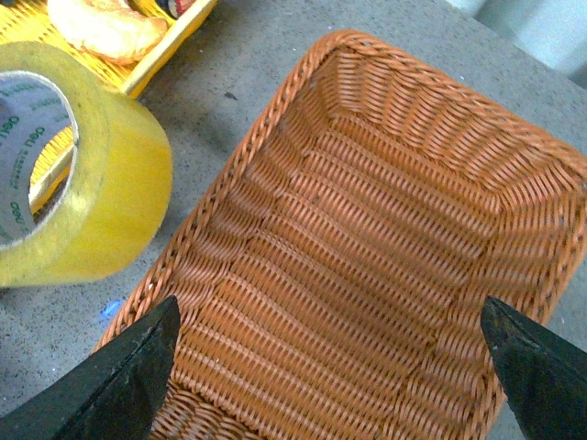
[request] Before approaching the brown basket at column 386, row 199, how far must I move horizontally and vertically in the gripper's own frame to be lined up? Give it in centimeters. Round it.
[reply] right by 7 cm, down by 6 cm
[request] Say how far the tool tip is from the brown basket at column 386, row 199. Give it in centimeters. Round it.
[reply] ~22 cm
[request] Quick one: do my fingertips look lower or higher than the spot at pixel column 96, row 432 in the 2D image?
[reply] higher
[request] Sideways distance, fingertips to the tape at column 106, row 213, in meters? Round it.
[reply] left by 0.09 m
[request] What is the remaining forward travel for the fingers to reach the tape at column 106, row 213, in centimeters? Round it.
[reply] ~6 cm
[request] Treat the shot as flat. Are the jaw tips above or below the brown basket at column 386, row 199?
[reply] below
